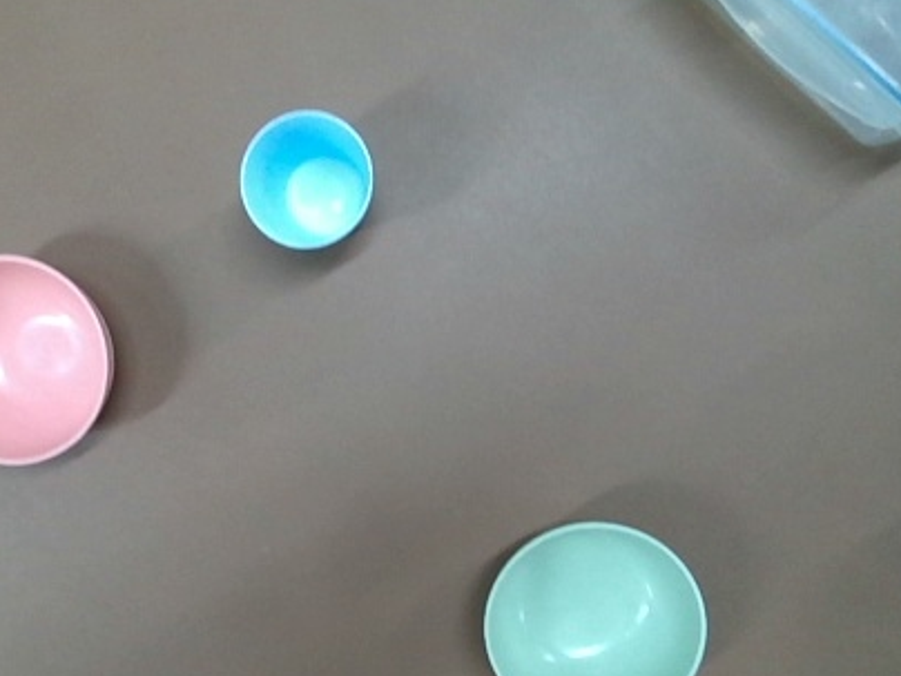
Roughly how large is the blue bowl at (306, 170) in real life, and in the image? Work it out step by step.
Physical size: about 8.9 cm
Edge pixels: (306, 110), (306, 248)
Size in pixels = 248 - 110 = 138 px
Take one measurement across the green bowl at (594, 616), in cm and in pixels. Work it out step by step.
Physical size: about 13.4 cm
Edge pixels: (487, 613), (705, 635)
Size in pixels = sqrt((705 - 487)^2 + (635 - 613)^2) = 219 px
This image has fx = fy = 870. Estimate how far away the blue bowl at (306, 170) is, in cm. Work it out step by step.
Depth = focal length * physical size / size in pixels = 870 * 8.9 / 138 = 56.1 cm
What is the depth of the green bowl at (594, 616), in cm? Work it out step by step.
Depth = focal length * physical size / size in pixels = 870 * 13.4 / 219 = 53.2 cm
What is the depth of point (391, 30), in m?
0.554
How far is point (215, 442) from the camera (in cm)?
60.0
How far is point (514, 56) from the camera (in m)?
0.547
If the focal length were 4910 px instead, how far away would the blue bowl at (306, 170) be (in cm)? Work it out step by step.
Depth = focal length * physical size / size in pixels = 4910 * 8.9 / 138 = 316.7 cm
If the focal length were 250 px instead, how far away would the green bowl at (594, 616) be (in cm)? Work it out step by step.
Depth = focal length * physical size / size in pixels = 250 * 13.4 / 219 = 15.3 cm
